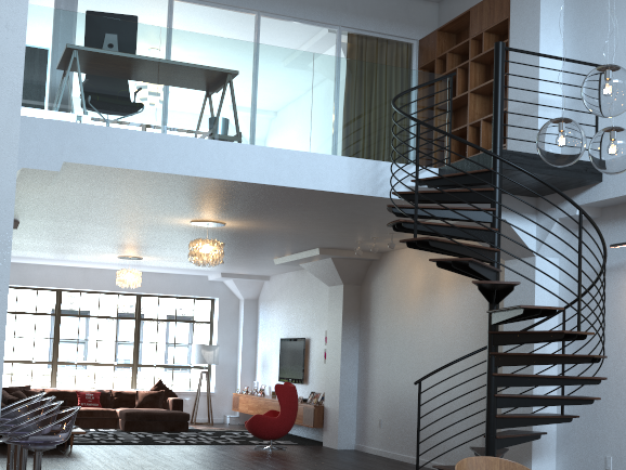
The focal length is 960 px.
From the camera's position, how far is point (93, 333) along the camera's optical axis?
63.0ft

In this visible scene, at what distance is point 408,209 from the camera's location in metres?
8.75

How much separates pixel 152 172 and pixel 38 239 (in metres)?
6.35

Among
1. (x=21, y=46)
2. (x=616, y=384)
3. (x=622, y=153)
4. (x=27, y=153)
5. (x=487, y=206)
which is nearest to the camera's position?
(x=21, y=46)

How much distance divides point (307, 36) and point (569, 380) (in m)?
6.29

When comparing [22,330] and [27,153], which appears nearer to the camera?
[27,153]

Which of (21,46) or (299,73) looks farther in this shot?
(299,73)

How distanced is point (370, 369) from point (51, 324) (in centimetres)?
751

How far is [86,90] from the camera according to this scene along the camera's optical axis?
863 cm

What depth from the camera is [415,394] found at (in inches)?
513

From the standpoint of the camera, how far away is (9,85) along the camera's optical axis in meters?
3.26

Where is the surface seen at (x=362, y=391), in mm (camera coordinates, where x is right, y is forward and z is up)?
(758, 14652, -2404)

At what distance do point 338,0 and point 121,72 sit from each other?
4849 millimetres

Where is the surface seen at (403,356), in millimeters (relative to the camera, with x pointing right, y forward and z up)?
(1276, 13456, -1719)

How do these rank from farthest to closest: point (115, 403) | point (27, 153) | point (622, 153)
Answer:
point (115, 403), point (27, 153), point (622, 153)

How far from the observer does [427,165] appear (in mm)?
9811

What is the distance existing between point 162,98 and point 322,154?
1599mm

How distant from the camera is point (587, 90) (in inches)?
169

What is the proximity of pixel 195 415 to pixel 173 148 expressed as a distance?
11.0 metres

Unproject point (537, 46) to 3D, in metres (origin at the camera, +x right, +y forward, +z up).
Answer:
(2.45, 10.45, 2.05)

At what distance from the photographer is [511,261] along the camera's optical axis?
1054cm

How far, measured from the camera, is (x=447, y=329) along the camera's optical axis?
1235 cm

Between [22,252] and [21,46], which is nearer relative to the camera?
[21,46]
